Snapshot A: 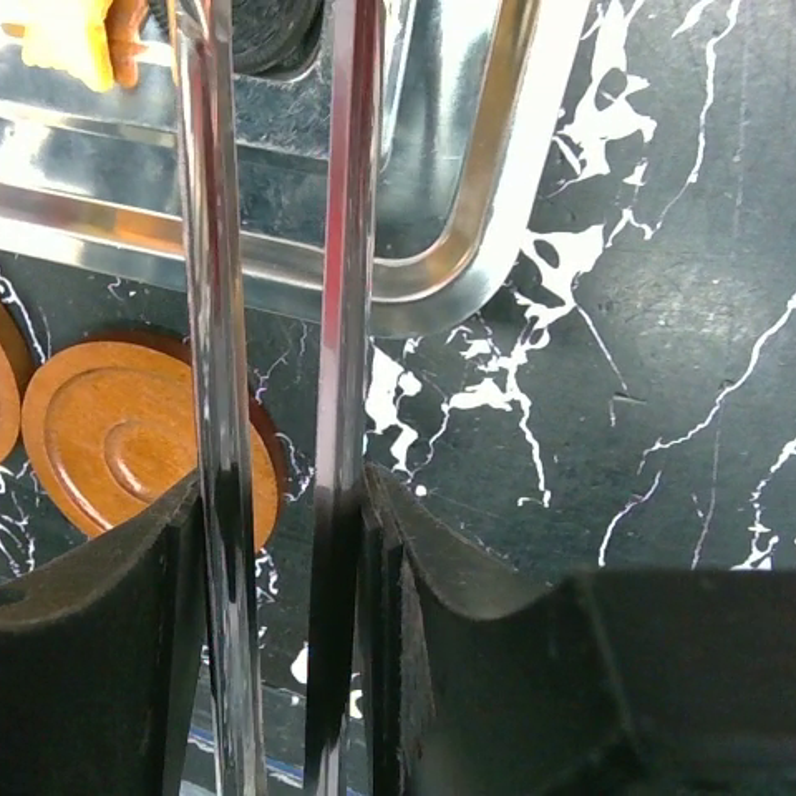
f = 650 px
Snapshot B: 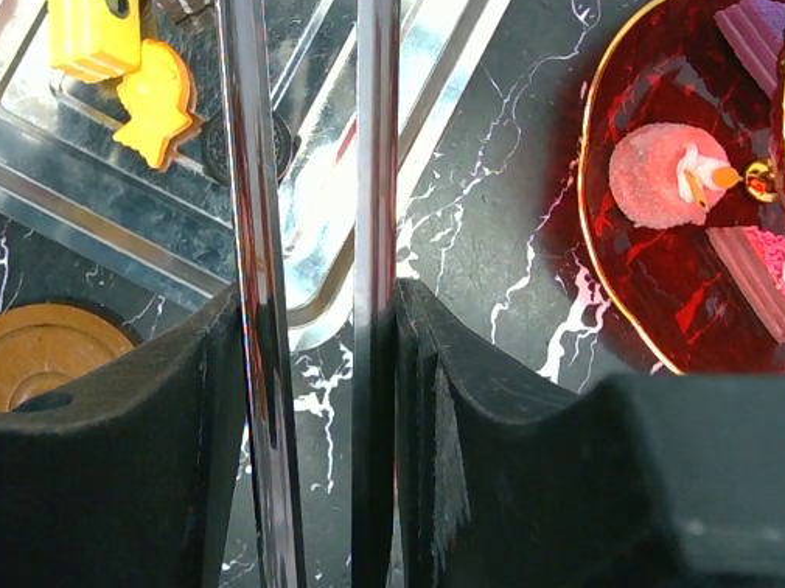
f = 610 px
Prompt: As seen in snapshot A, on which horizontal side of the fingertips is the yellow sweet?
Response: left

